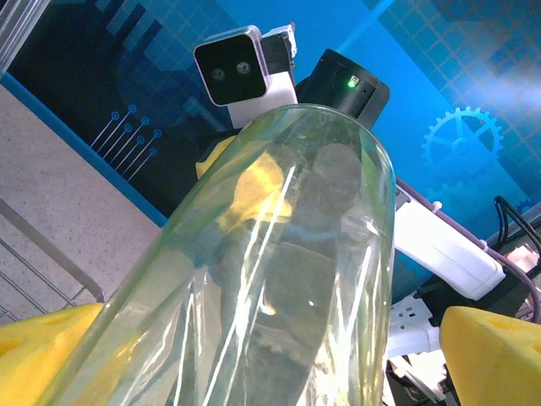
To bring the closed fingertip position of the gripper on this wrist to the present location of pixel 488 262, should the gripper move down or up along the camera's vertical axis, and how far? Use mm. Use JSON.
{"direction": "down", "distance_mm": 34}

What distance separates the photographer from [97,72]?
686 mm

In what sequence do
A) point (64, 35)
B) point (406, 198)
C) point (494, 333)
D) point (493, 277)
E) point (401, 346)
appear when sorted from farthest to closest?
1. point (64, 35)
2. point (401, 346)
3. point (493, 277)
4. point (406, 198)
5. point (494, 333)

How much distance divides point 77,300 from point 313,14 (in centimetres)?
62.4

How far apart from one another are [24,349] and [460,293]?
0.450 metres

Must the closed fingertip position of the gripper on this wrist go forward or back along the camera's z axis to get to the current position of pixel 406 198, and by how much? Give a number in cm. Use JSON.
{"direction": "forward", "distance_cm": 23.3}

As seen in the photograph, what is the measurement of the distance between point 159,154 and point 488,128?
2.261ft

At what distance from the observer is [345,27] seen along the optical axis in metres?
0.622

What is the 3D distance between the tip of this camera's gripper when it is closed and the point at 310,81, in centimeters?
24.0

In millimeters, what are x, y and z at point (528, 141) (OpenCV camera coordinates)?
(522, -123, 658)

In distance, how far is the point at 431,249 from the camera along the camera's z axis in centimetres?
35.8

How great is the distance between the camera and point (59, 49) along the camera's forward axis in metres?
0.679

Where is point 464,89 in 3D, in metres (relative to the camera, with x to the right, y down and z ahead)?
(0.380, -0.222, 0.638)

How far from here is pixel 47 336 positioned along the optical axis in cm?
7.1

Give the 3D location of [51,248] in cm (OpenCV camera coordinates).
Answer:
(-31.7, 6.6, 47.1)

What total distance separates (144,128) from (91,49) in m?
0.186

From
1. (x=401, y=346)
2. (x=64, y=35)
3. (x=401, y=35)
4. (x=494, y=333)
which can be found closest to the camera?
(x=494, y=333)

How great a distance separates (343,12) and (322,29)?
0.156ft

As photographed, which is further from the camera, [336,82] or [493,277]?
[493,277]

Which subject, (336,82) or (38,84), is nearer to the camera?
(336,82)

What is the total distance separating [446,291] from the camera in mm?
432

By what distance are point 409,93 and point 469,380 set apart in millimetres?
664

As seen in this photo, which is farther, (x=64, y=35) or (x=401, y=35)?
(x=64, y=35)

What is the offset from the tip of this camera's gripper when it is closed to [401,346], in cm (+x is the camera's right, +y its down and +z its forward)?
(16.5, 14.8, 32.2)

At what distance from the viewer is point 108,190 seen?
66.3cm

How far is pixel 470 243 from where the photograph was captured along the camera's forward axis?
14.66 inches

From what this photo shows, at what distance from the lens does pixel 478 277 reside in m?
0.378
